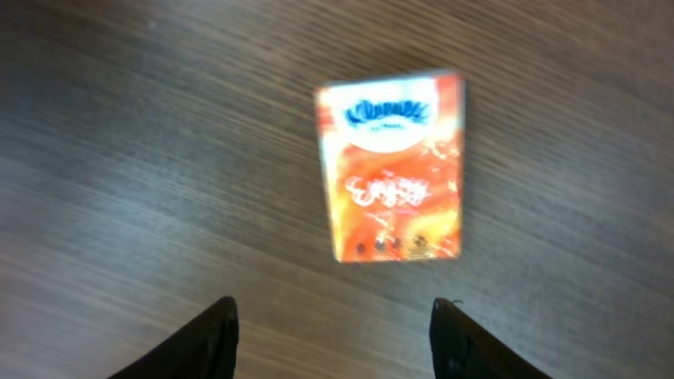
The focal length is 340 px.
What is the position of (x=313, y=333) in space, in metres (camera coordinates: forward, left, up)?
(0.194, 0.012, -0.082)

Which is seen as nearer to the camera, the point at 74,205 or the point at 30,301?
the point at 74,205

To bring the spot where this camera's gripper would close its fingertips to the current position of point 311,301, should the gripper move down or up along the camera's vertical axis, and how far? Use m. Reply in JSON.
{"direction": "down", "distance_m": 0.027}

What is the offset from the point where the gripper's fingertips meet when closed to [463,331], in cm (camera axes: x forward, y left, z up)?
(-2.3, -2.8, 0.5)

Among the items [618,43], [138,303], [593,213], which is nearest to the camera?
[618,43]

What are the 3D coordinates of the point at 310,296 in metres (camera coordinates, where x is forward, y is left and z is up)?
(0.185, 0.013, -0.058)

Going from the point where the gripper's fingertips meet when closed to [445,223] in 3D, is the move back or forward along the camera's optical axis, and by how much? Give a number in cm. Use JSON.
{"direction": "forward", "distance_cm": 4.4}

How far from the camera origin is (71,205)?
0.571ft

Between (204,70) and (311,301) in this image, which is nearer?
(204,70)

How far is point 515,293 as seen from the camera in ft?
0.581

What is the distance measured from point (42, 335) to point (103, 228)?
9.3cm

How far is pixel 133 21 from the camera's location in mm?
141

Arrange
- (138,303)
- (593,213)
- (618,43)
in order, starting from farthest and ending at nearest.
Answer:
1. (138,303)
2. (593,213)
3. (618,43)

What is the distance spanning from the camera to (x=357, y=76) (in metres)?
0.144

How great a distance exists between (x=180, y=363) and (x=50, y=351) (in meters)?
0.222

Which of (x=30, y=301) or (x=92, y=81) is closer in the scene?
(x=92, y=81)

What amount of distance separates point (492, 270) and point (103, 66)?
206 millimetres

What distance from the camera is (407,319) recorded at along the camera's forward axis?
0.612ft

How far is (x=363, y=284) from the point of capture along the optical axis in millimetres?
180

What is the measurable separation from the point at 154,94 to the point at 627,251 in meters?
0.235

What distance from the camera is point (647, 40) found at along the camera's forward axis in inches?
5.24

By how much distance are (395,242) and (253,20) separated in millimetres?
108

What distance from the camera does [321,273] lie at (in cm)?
17.9

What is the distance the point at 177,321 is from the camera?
0.196m

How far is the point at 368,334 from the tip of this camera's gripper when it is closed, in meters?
0.109

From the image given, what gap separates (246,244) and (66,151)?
0.097 metres

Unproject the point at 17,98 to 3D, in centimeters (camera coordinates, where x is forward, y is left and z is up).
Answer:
(15.6, 14.6, 4.2)
